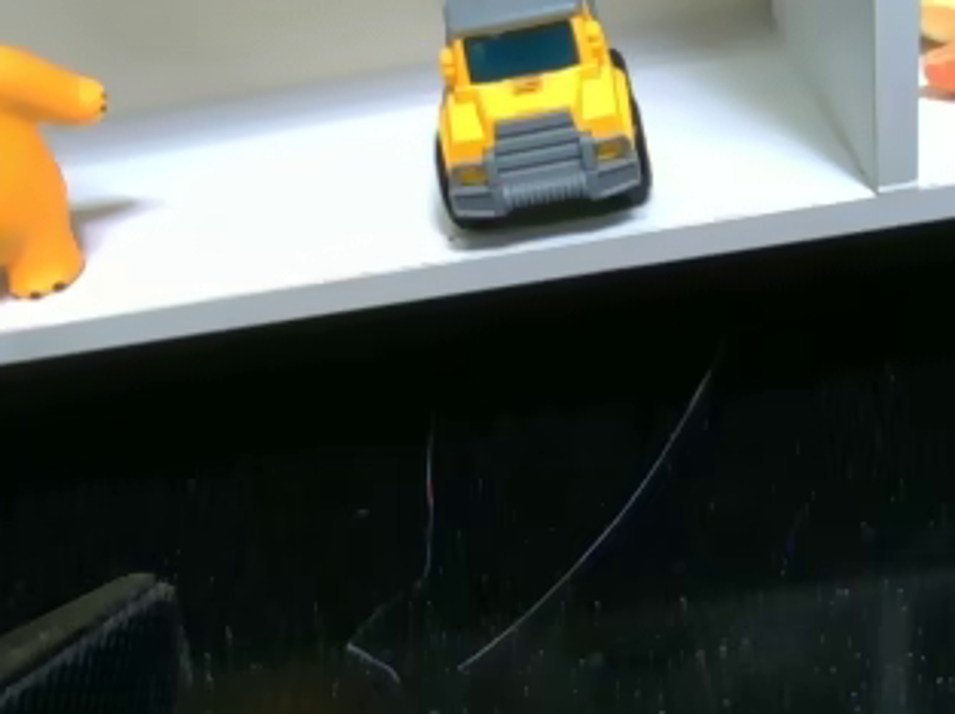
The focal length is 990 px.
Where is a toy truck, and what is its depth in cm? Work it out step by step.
Position in the image: (538, 147)
Edges: (447, 90), (623, 65)
Span in pixels = sqrt((623 - 447)^2 + (90 - 65)^2) = 178 px
Actual span: about 5.3 cm
Distance = focal length * actual span / span in pixels = 990 * 5.3 / 178 = 29.5 cm
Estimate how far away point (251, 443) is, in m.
0.405
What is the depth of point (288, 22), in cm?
45.0
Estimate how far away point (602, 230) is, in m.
0.302
